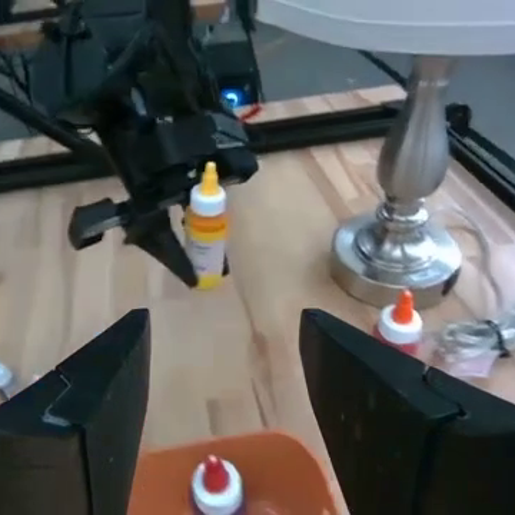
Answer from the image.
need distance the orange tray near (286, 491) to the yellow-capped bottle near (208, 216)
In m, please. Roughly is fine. 0.20 meters
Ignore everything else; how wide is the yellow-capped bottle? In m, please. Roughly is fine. 0.03 meters
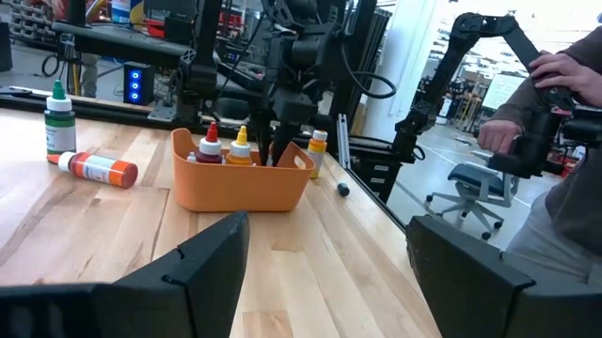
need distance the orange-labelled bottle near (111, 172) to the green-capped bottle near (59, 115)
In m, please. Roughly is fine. 0.12 meters
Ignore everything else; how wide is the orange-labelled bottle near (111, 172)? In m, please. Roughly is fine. 0.03 meters
